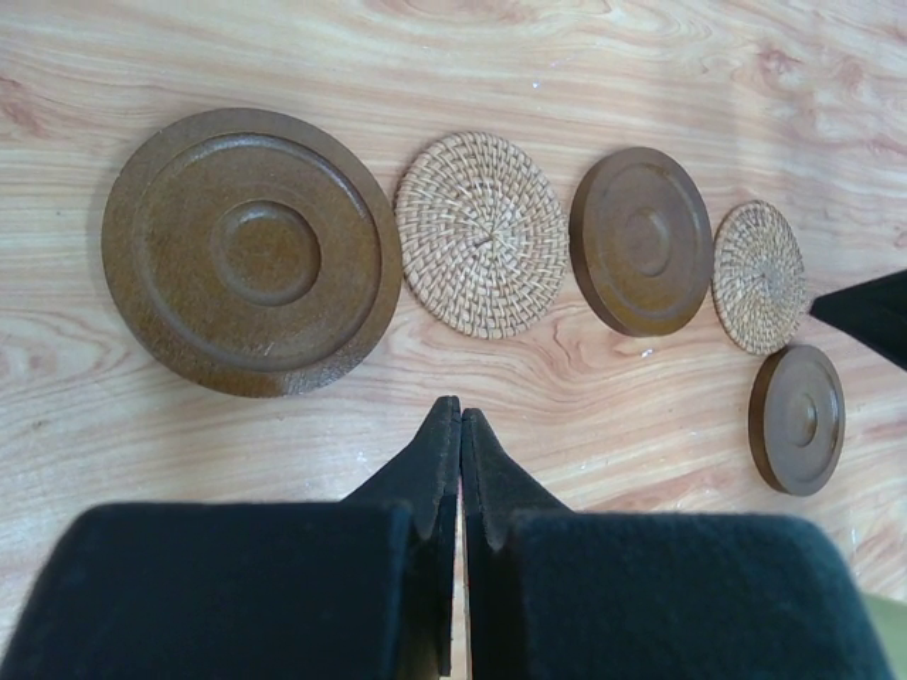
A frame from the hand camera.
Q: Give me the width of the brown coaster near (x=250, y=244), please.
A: roughly 10.7 centimetres
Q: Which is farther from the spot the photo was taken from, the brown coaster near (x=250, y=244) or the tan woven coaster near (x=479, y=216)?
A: the tan woven coaster
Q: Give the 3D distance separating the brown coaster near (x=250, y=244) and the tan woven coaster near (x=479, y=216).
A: roughly 10.7 centimetres
